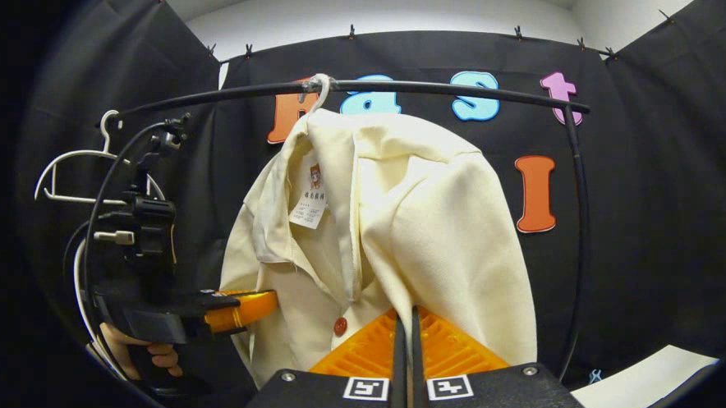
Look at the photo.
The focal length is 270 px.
[request] What is the distance between the camera and the black rail at 443,87?
[reply] 32 centimeters
[request] What's the difference between how far the point at 470,20 is and how far the point at 478,103 is from the camera?
[reply] 15 centimeters
[request] Could you estimate how far the point at 365,8 is from the camera?
[reply] 115 centimeters
[request] How far from the camera would you say the point at 198,262 is?
[reply] 92 centimeters
